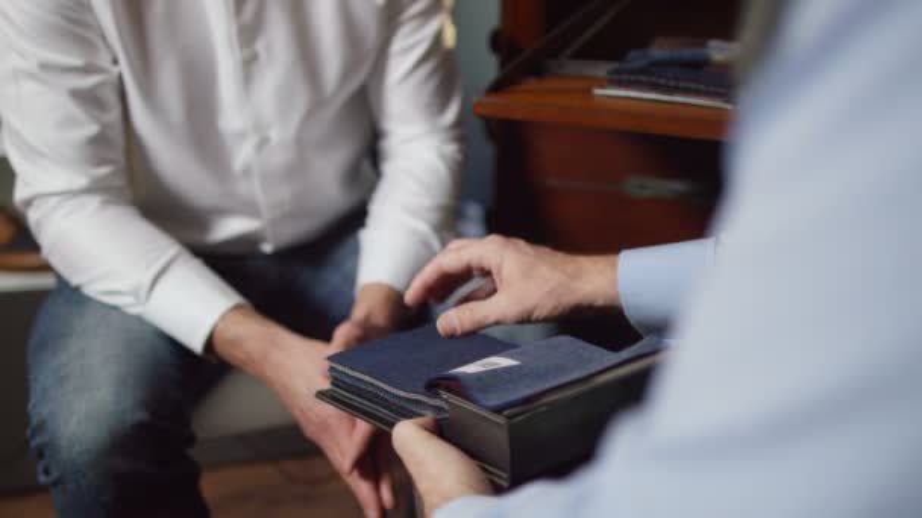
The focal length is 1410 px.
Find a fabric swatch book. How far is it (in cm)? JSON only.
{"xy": [493, 393], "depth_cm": 110.4}
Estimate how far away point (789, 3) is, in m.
0.784
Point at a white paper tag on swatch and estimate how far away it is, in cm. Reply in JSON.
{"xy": [486, 365], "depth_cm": 116.1}
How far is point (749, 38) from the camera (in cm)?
80.4
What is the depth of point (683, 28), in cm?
208.4
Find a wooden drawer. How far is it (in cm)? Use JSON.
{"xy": [602, 188], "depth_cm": 189.4}
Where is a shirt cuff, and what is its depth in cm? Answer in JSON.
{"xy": [190, 302], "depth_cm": 154.2}
